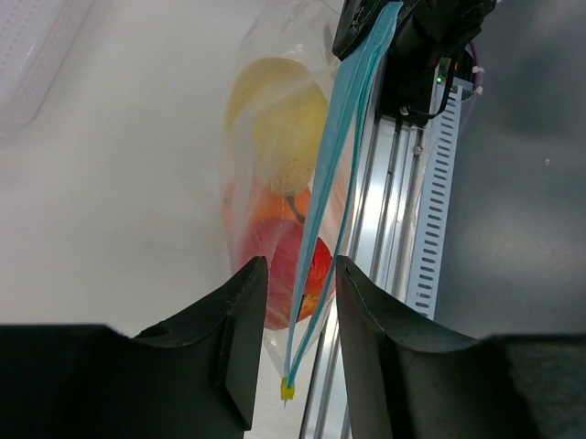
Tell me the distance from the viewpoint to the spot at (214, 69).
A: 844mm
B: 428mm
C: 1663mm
B
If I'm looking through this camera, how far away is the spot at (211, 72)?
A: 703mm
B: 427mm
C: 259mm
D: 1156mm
B
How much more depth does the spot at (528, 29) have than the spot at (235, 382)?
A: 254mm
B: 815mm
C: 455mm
C
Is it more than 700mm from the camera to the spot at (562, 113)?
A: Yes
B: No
B
